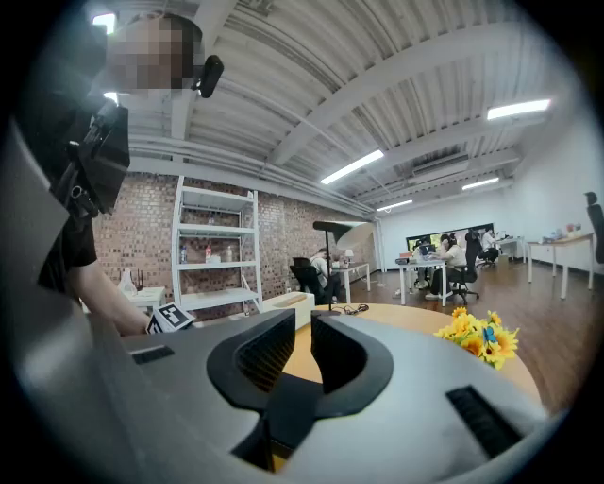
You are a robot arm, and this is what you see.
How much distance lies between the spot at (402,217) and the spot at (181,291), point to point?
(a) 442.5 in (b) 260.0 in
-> b
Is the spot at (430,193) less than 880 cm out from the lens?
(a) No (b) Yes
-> b
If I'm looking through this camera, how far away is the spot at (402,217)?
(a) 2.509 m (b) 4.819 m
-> b
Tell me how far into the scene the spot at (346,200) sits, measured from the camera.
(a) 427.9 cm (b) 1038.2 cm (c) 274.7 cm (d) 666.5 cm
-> a
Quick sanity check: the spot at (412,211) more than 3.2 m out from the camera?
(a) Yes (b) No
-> a
